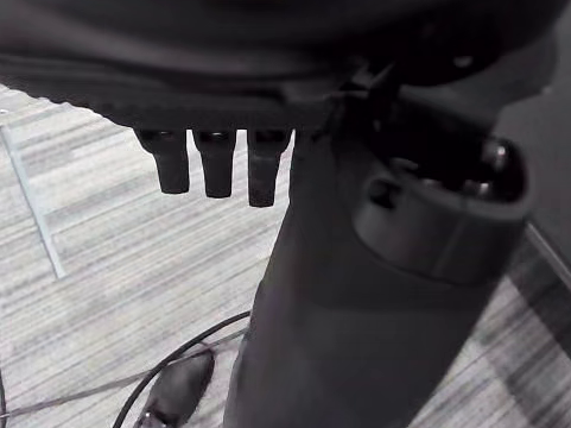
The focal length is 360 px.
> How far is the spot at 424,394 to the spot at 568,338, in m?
approx. 0.844 m
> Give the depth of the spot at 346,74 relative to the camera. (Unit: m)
approx. 0.054 m
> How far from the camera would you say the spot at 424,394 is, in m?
approx. 0.084 m
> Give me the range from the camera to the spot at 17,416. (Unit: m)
approx. 0.505 m
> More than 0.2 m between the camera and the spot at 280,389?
no
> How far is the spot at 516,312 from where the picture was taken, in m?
approx. 0.728 m
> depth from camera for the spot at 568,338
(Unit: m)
approx. 0.728 m
